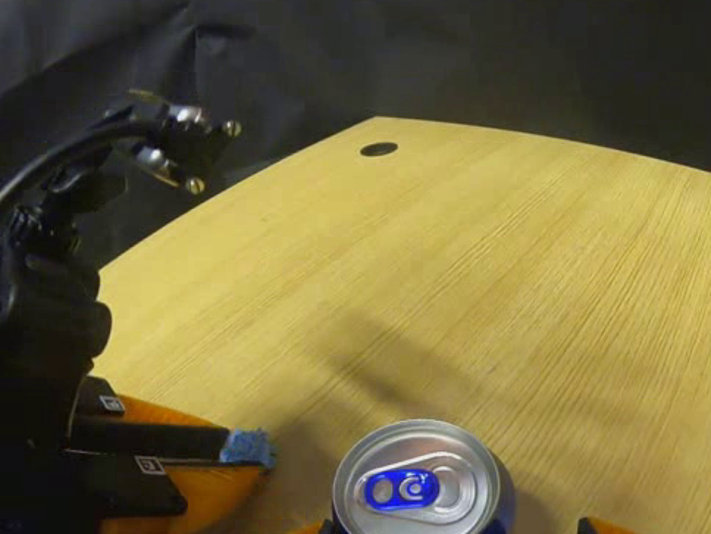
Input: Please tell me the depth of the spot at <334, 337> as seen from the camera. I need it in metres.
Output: 0.348
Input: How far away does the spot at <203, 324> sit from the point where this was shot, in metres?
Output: 0.408
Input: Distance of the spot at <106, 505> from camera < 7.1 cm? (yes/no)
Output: no
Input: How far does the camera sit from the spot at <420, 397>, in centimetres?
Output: 27.9
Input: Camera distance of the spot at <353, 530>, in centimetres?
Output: 12.4
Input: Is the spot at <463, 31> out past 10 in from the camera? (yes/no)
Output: yes
